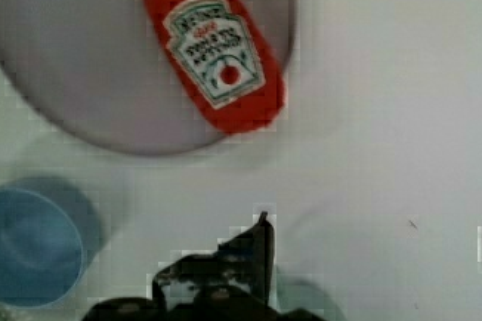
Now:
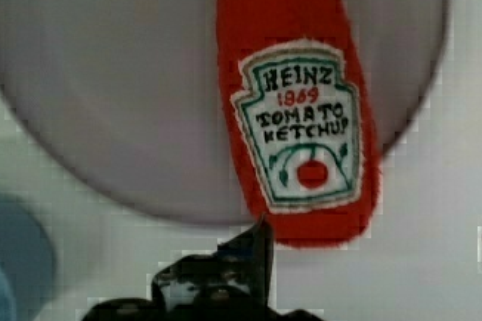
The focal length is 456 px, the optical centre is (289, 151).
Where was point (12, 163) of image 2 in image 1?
hidden
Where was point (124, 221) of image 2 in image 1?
hidden
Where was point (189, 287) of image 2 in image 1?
on the gripper
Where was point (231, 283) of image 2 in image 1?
on the gripper
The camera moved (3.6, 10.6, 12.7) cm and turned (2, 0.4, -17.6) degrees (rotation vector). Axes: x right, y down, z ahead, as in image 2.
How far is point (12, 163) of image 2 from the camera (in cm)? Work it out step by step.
In image 1: hidden, so can't triangulate
Depth by eye ~ 25.8 cm
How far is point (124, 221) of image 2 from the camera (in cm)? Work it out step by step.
In image 1: hidden, so can't triangulate
Depth by eye ~ 26.6 cm
